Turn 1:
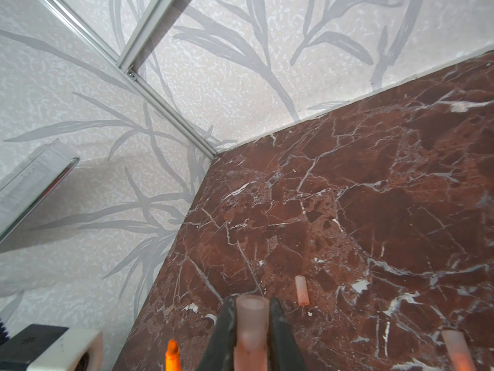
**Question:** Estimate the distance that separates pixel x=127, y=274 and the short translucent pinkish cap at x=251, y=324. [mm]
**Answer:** That's roughly 680 millimetres.

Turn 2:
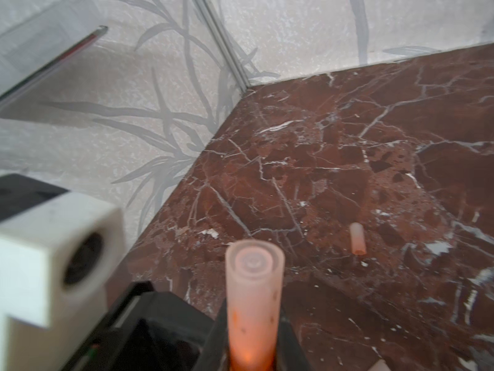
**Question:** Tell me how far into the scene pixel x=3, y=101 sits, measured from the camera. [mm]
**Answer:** I'd say 323 millimetres.

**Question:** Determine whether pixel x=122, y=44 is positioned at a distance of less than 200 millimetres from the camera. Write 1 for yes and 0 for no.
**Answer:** 0

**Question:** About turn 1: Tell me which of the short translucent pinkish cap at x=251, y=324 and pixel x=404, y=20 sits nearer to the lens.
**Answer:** Closer: the short translucent pinkish cap at x=251, y=324

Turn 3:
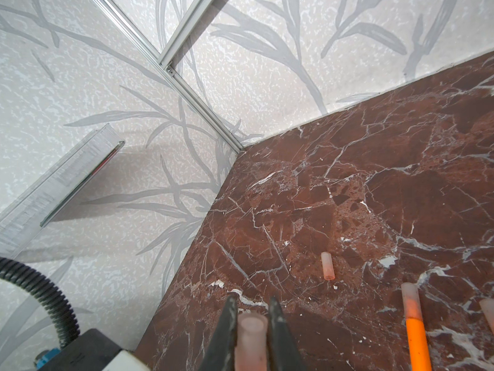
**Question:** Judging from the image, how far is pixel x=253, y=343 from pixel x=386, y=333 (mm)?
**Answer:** Somewhere around 258 millimetres.

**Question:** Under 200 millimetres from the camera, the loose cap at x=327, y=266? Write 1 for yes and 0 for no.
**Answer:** 0

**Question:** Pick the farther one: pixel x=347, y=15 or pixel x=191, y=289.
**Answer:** Pixel x=191, y=289.

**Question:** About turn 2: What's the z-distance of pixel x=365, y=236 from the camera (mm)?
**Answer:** Depth: 275 millimetres.

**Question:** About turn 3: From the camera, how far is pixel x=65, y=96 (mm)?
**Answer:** About 558 millimetres.

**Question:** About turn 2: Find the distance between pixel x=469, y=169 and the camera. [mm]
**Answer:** The depth is 261 millimetres.

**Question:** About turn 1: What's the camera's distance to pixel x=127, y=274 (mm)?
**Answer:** The depth is 617 millimetres.

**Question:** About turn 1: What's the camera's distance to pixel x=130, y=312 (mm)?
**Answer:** Depth: 612 millimetres.

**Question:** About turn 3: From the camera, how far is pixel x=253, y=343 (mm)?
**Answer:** Roughly 65 millimetres from the viewpoint.

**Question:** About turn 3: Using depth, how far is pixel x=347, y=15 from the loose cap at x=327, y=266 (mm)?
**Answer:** About 467 millimetres.

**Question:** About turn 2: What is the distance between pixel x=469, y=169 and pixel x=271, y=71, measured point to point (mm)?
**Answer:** Close to 564 millimetres.

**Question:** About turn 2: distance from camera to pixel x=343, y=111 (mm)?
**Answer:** Maybe 431 millimetres.

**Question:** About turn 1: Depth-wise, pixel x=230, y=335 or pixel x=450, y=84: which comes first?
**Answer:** Closer: pixel x=230, y=335

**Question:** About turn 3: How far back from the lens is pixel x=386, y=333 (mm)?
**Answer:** Roughly 236 millimetres.

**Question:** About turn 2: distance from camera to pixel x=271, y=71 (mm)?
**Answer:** Close to 674 millimetres.

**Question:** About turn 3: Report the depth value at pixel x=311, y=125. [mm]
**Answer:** The camera is 595 millimetres from pixel x=311, y=125.

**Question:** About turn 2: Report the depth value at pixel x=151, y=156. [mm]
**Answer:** Its depth is about 591 millimetres.

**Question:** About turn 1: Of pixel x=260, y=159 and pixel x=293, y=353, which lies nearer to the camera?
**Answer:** It's pixel x=293, y=353.

